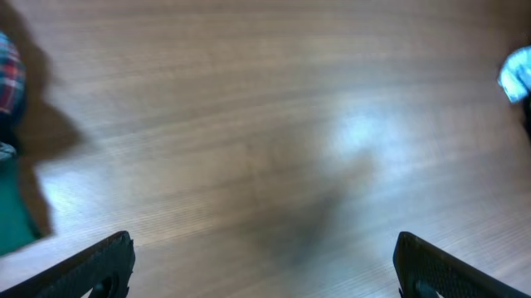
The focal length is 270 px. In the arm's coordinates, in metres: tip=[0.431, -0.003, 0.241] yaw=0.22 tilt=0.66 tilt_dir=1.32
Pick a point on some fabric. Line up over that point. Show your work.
Fabric: pixel (12, 66)
Going straight down, the gripper lands at: (197, 199)
Offset right in the picture: about -0.178 m
Offset up in the picture: about 0.127 m
Picture right, in the arm's axes = (cos(yaw), sin(yaw)) = (cos(0.22), sin(0.22)) = (0.976, 0.218)
Picture up, in the arm's axes = (-sin(yaw), cos(yaw)) = (-0.218, 0.976)
Move = offset right * picture right + offset up * picture up = -0.178 * (0.976, 0.218) + 0.127 * (-0.218, 0.976) = (-0.201, 0.085) m
New position = tip + move = (0.431, -0.003) + (-0.201, 0.085) = (0.230, 0.082) m
Length of the move = sqrt((-0.201)^2 + 0.085^2) = 0.218 m
Lined up before the move (within 0.02 m)? 0.218 >= 0.02, so no
